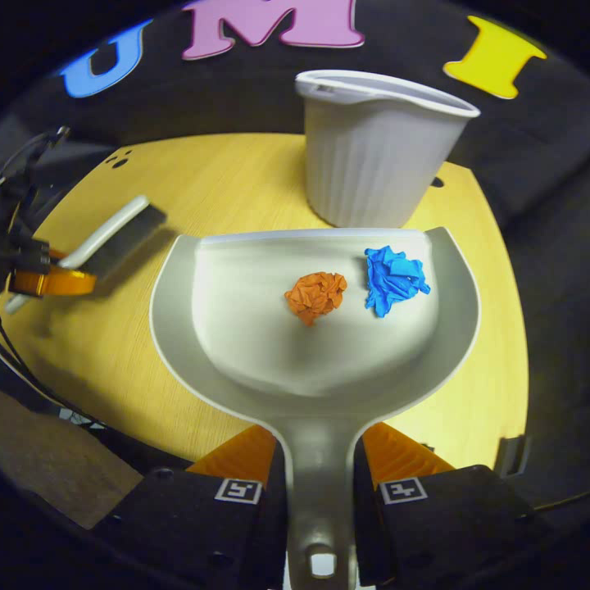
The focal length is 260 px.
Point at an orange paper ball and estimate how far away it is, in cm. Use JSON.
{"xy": [315, 296], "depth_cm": 18.2}
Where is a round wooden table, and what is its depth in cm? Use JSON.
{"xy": [220, 197], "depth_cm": 33.5}
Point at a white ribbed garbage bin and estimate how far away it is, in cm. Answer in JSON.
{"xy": [375, 152], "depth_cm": 19.3}
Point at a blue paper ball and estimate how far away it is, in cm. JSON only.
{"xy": [394, 280], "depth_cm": 17.7}
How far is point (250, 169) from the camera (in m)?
0.36
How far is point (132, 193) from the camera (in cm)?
34.4
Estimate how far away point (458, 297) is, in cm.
15.6
